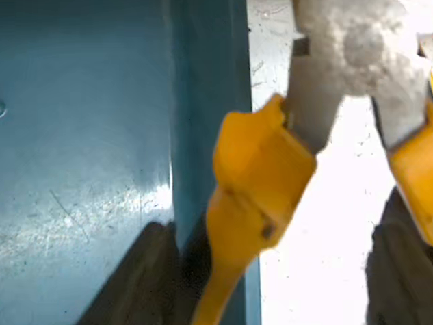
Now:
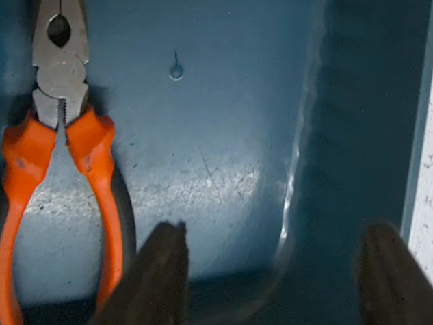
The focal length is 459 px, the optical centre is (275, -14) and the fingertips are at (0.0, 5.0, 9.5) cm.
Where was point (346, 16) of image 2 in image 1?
[186, 8]
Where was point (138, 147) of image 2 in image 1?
out of view
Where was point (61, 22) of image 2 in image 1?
out of view
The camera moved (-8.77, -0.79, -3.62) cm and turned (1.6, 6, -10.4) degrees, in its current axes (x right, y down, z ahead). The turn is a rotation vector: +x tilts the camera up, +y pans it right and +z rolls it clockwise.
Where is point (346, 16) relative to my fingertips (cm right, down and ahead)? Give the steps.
In image 1: (186, 8)
Lens distortion: small
Corrected for the turn = (186, 8) rotated by (-1.6, -6, 10.4) degrees = (131, 0)
Disparity in x = 131 - 346 = -215 px
Pixels from centre = 131 - 275 = -144 px
Depth = (focal length * move right - pixels from centre * move ahead) / disparity = (459 * (-8.77) - (-144) * (-3.62)) / (-215) = (-4025.43 - 521.28) / (-215) = -4546.71 / (-215) = 21.1 cm
Right of the camera = (x - centre x) * depth / focal length = (346 - 275) * 21.1 / 459 = 3.3 cm
Down from the camera = (y - centre y) * depth / focal length = (16 - (-14)) * 21.1 / 459 = 1.4 cm
From the fingertips = (right, down, depth) - fingertips = (3.3, 1.4, 21.1) - (0.0, 5.0, 9.5) = (3.3, -3.6, 11.6) cm
Between the fingers? no
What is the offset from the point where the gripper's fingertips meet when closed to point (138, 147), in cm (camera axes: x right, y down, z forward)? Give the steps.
In image 1: out of view, so can't triangulate
Depth ≈ 19.4 cm
Right of the camera ≈ -5.8 cm
Down from the camera ≈ 6.4 cm
From the fingertips = (right, down, depth) - fingertips = (-5.8, 6.4, 19.4) - (0.0, 5.0, 9.5) = (-5.8, 1.4, 9.9) cm
Between the fingers? no
